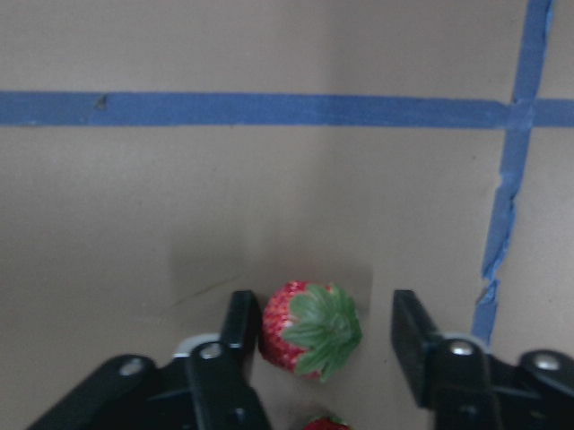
Quick one: depth of the spot at pixel (242, 254) in centimetres?
about 15 cm
Give me the depth of the spot at pixel (191, 384). Answer in centimetres.
about 9 cm
Work out which of the spot at pixel (317, 143) and the spot at pixel (469, 405) is closer to the camera.
the spot at pixel (469, 405)
Relative to the spot at pixel (104, 385), how far back does the spot at pixel (336, 35) sit in centimetres?
about 3 cm
